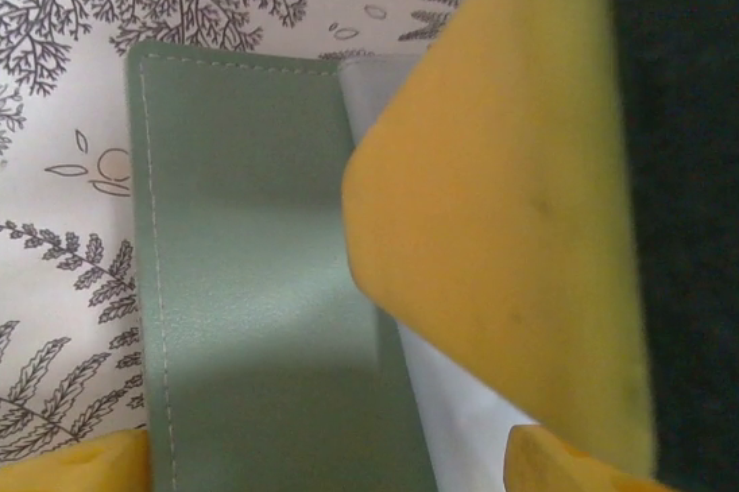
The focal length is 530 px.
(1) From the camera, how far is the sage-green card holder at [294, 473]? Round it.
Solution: Approx. 10 cm.
